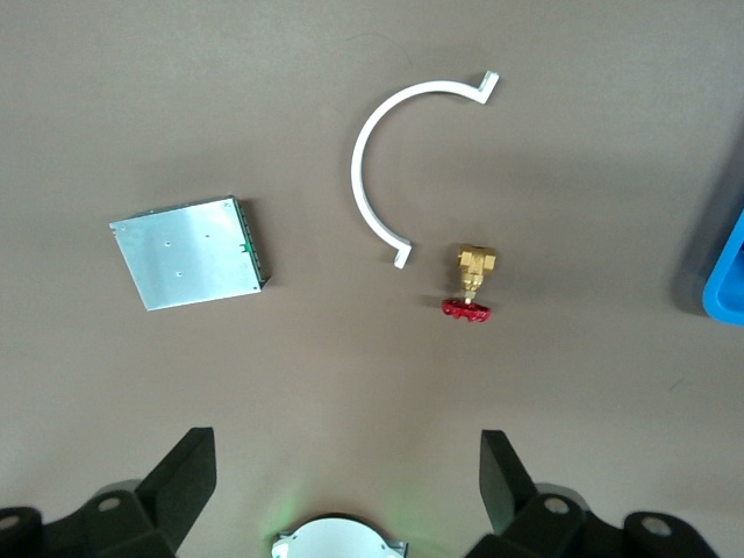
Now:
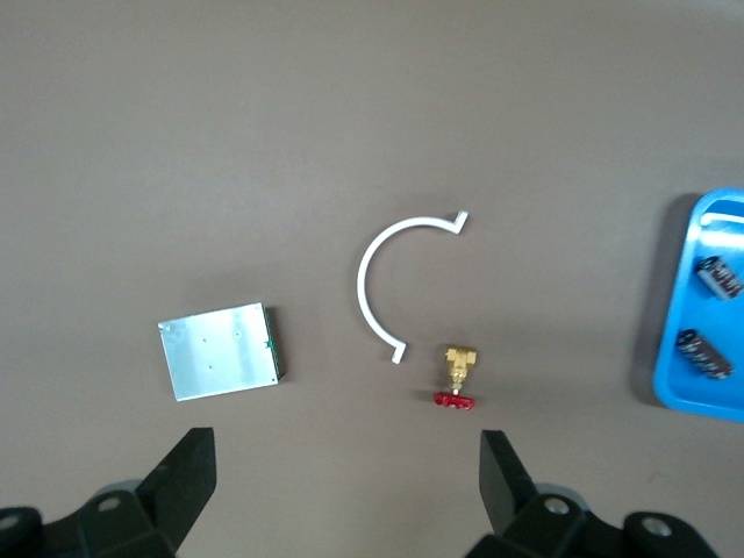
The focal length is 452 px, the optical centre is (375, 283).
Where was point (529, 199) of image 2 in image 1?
[584, 52]
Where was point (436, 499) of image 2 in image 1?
[440, 405]
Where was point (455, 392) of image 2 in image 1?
[467, 300]
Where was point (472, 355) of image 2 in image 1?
[491, 259]
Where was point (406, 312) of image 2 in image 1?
[412, 205]
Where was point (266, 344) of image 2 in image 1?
[243, 248]
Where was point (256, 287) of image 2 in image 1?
[226, 174]
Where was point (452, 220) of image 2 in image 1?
[477, 84]
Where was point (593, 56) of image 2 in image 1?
out of view
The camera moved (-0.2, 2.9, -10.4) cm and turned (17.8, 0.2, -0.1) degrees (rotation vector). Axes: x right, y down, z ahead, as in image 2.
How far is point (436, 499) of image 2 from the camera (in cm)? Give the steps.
In image 1: (440, 405)
Lens distortion: small
Without the rotation = (440, 405) rotated by (-17.8, -0.2, 0.1) degrees = (448, 575)
Disparity in y = 575 - 499 = 76 px
Pixels from centre = 575 - 283 = 292 px
Depth = (focal length × move down - pixels from centre × move ahead) / disparity = (452 × 2.9 - 292 × (-10.4)) / 76 = (1310.8 - (-3036.8)) / 76 = 4347.6 / 76 = 57.2 cm
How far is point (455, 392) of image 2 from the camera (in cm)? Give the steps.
In image 1: (467, 300)
Lens distortion: small
Without the rotation = (467, 300) rotated by (-17.8, -0.2, 0.1) degrees = (471, 447)
Disparity in y = 447 - 392 = 55 px
Pixels from centre = 447 - 283 = 164 px
Depth = (focal length × move down - pixels from centre × move ahead) / disparity = (452 × 2.9 - 164 × (-10.4)) / 55 = (1310.8 - (-1705.6)) / 55 = 3016.4 / 55 = 54.8 cm
